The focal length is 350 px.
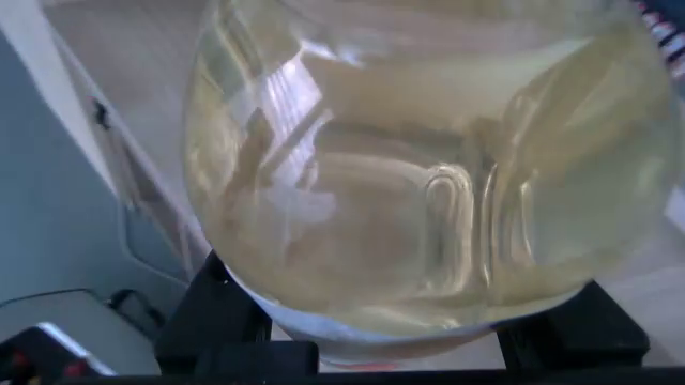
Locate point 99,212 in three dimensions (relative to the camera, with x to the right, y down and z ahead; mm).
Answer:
(-745, 64, 1068)

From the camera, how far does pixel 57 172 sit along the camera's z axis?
3.578 ft

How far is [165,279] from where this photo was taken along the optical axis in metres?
1.026

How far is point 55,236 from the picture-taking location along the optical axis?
100.4 centimetres

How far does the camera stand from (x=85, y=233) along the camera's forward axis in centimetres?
102.9

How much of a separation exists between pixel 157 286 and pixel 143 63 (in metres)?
0.705

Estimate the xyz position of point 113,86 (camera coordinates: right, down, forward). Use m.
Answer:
(-0.334, -0.156, 0.510)

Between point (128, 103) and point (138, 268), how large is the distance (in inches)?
27.23

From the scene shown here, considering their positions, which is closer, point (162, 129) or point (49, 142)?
point (162, 129)

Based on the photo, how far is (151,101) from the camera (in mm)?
516

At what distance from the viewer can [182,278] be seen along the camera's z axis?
3.410ft

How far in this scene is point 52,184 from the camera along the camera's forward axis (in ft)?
3.512

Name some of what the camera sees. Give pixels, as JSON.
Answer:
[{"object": "bottle", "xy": [428, 182]}]

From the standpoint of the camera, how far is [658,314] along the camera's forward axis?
516 mm

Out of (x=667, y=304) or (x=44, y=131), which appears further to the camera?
(x=44, y=131)

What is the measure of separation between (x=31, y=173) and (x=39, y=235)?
21.6 centimetres

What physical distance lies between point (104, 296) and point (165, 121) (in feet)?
2.396
